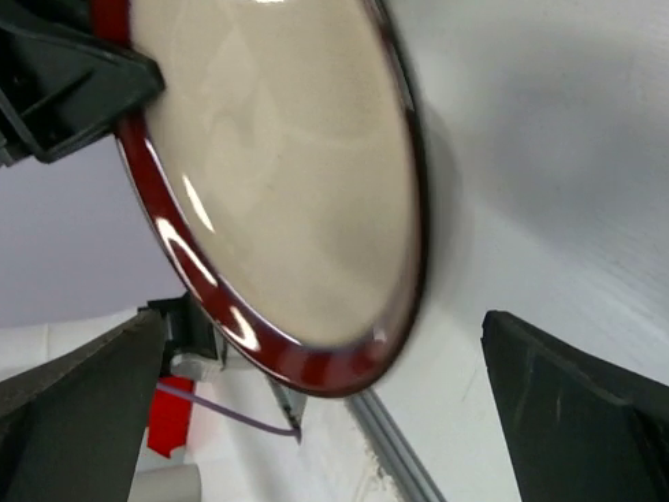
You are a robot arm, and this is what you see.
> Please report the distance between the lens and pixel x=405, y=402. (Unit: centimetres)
43.7 cm, roughly.
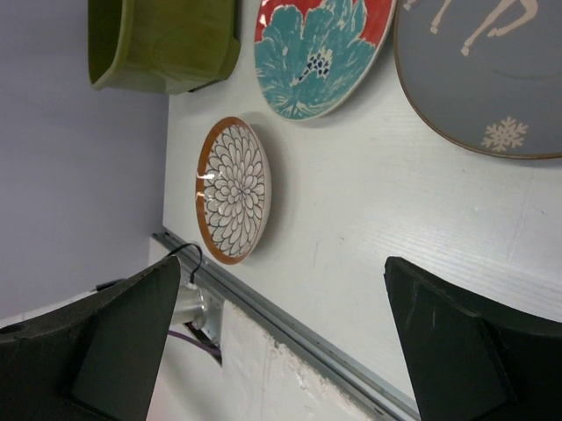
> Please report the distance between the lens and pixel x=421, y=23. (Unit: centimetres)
26.4 cm, roughly.
